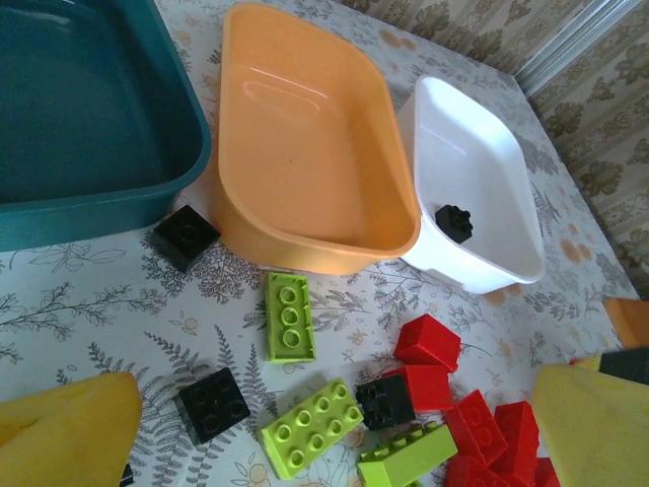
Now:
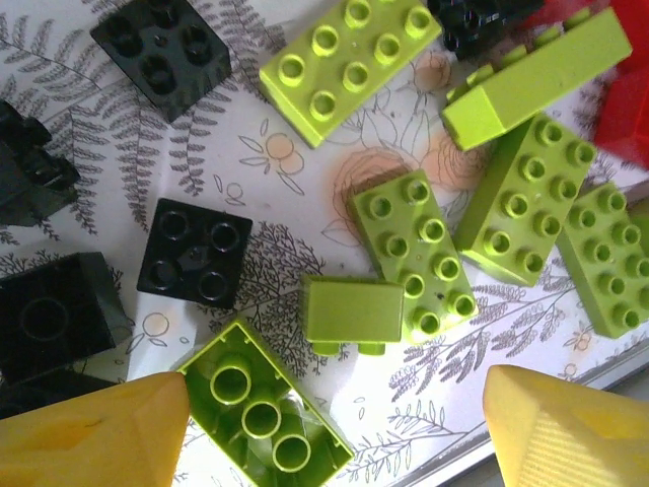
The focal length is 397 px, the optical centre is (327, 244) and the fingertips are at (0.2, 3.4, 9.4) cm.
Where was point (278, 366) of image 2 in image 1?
out of view
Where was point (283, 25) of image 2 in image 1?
[276, 393]
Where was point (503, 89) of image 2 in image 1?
[393, 465]
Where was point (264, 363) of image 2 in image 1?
out of view
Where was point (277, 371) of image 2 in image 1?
out of view
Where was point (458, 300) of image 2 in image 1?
out of view
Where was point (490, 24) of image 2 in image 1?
[388, 421]
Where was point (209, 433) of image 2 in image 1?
out of view
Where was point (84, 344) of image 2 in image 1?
out of view
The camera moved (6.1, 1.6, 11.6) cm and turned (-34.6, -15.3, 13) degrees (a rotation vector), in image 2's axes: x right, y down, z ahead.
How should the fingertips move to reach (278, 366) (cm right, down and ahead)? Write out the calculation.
Match in image 1: out of view, so can't triangulate
Depth by eye ≈ 13.2 cm
Right of the camera = (x − centre x) × depth ÷ focal length = (278 − 327) × 13.2 ÷ 397 = -1.6 cm
Down from the camera = (y − centre y) × depth ÷ focal length = (366 − 244) × 13.2 ÷ 397 = 4.1 cm
From the fingertips = (right, down, depth) − fingertips = (-1.6, 4.1, 13.2) − (0.2, 3.4, 9.4) = (-1.8, 0.7, 3.8) cm
If I closed now, would that point be between the fingertips? no
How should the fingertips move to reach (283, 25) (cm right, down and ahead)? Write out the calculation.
Match in image 1: (276, 393)
Lens distortion: small
Corrected for the turn = (276, 393) rotated by (34.6, 15.3, -13) degrees = (391, 141)
Shift in y = 141 − 25 = 116 px
Pixels from centre = 141 − 244 = -103 px
Depth = (focal length × move down − pixels from centre × move ahead) ÷ shift = (397 × 1.6 − (-103) × 11.6) ÷ 116 = (635.2 − (-1194.8)) ÷ 116 = 1830 ÷ 116 = 15.8 cm
Right of the camera = (x − centre x) × depth ÷ focal length = (283 − 327) × 15.8 ÷ 397 = -1.8 cm
Down from the camera = (y − centre y) × depth ÷ focal length = (25 − 244) × 15.8 ÷ 397 = -8.7 cm
From the fingertips = (right, down, depth) − fingertips = (-1.8, -8.7, 15.8) − (0.2, 3.4, 9.4) = (-2.0, -12.1, 6.4) cm
If I closed now, would that point be between the fingertips? no
